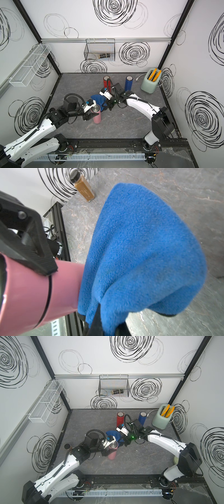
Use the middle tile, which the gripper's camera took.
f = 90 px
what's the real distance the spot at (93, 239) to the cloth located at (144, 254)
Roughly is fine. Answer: 0.05 meters.
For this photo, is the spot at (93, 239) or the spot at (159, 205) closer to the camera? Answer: The spot at (159, 205).
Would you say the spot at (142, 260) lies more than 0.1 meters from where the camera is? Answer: No.
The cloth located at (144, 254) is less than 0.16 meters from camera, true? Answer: Yes.
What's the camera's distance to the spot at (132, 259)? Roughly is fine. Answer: 0.08 meters.
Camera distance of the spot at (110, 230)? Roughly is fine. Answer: 0.09 meters.
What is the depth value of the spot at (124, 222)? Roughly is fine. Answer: 0.08 meters.
